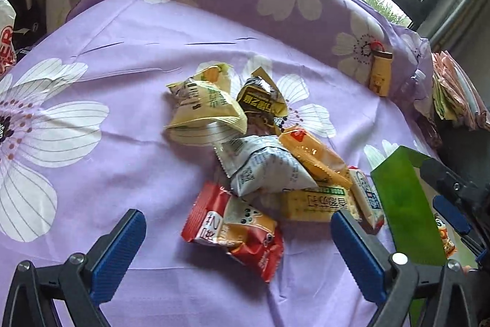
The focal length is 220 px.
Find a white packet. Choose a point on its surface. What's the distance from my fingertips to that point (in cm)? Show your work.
Where the fingertips would meet: pixel (240, 206), depth ≈ 13.1 cm
White packet: pixel (255, 162), depth ≈ 17.7 cm
Forward = object depth − fingertip depth = 17.7 − 13.1 = 4.6 cm
Right of the fingertips ≈ 1.2 cm
Down from the fingertips ≈ -2.4 cm
Total distance = √(forward² + right² + down²) = √(4.6² + 1.2² + (-2.4)²) = 5.3 cm
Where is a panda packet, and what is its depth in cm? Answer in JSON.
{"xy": [221, 219], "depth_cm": 16.6}
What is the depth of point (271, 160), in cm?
17.9
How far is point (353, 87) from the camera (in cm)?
49.3
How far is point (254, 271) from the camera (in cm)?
14.5
